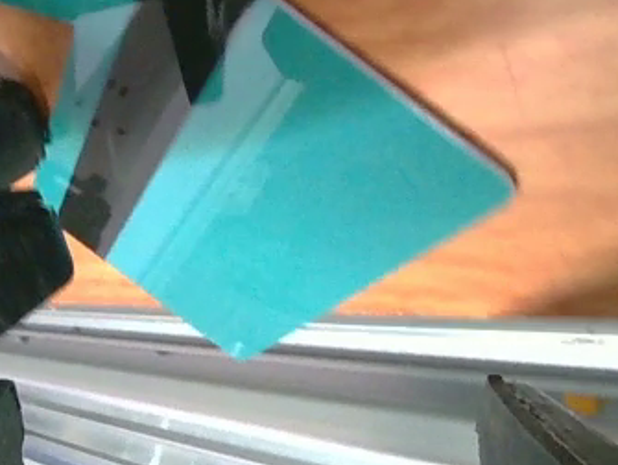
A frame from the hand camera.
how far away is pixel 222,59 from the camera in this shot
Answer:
8.5 centimetres
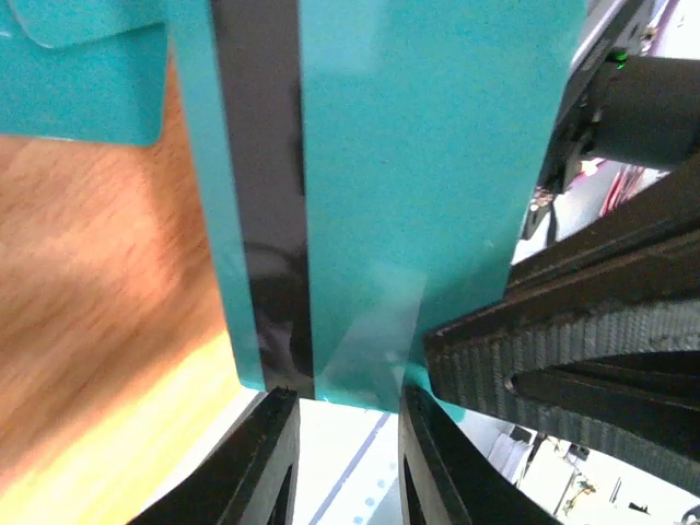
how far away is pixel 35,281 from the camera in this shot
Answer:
7.2 centimetres
